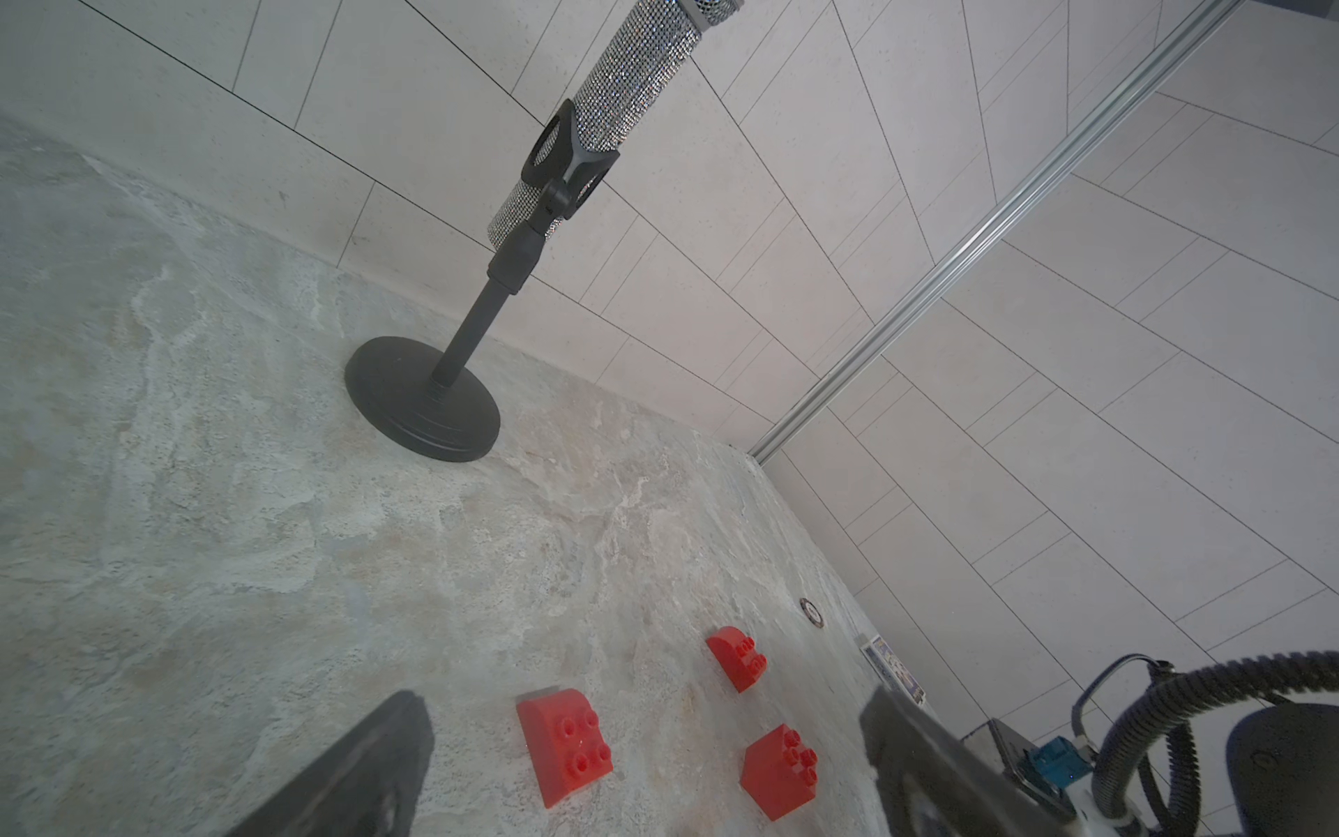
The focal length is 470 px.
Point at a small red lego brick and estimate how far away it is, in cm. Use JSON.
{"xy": [560, 722], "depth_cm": 22.3}
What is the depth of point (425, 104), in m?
0.359
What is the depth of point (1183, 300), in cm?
61.6
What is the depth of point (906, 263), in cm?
74.3
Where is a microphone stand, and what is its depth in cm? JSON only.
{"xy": [411, 385], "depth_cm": 32.0}
